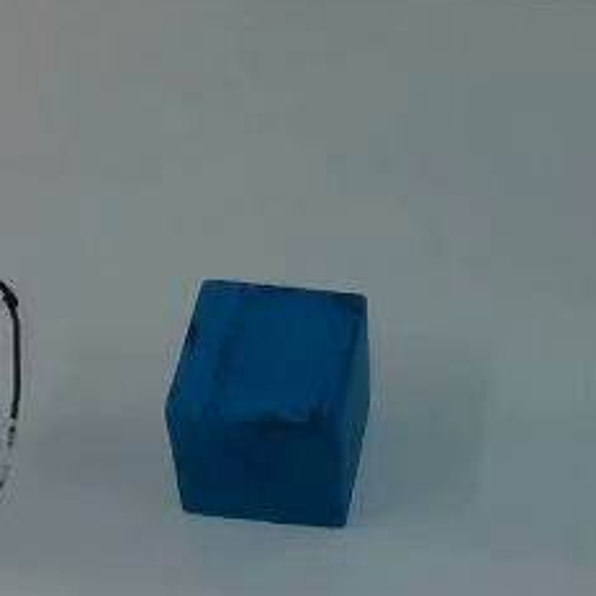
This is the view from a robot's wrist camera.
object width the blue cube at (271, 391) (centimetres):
5.7
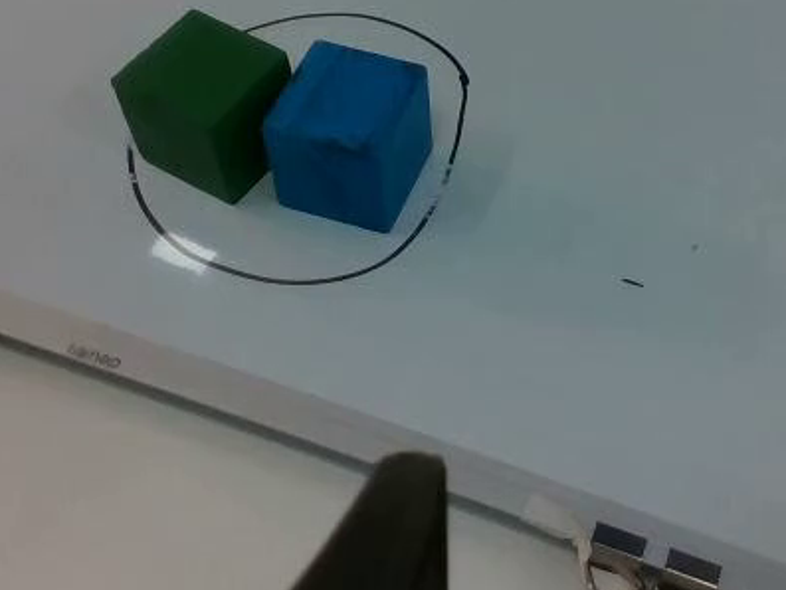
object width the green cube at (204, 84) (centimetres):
5.8
